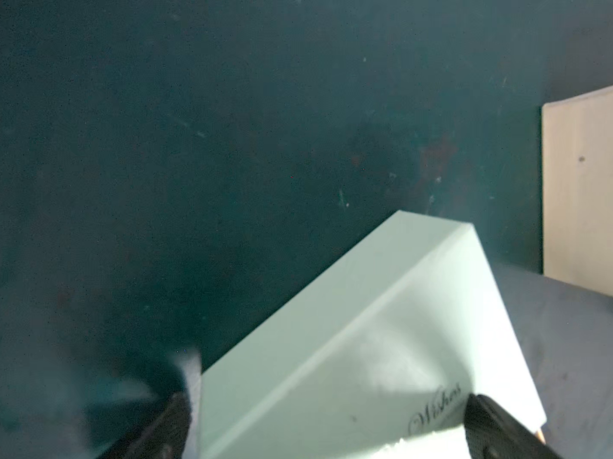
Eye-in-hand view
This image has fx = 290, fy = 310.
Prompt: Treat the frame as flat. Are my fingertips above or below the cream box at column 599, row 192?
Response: below

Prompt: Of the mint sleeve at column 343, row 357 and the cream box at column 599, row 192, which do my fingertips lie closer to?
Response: the mint sleeve

